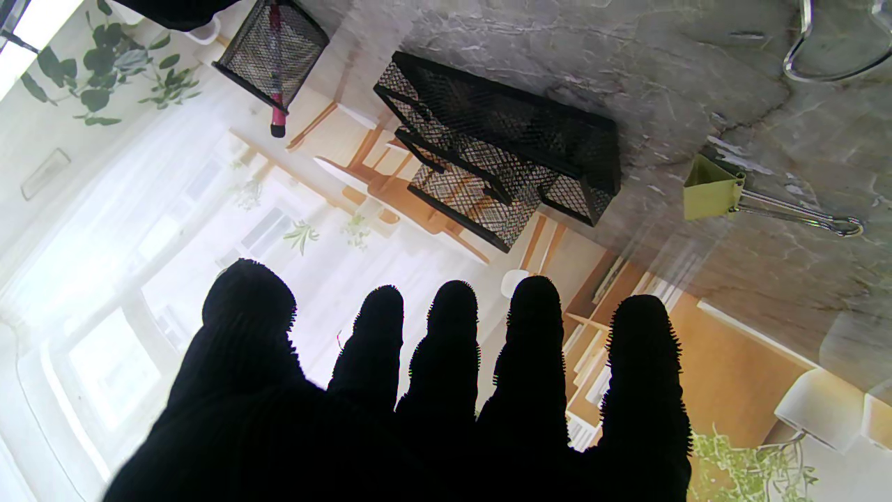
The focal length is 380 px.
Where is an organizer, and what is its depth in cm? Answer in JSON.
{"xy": [502, 163], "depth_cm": 28.8}
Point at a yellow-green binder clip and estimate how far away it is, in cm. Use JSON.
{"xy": [713, 196], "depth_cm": 22.0}
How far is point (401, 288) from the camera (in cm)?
58.7
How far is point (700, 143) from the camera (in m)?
0.205
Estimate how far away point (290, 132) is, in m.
0.791
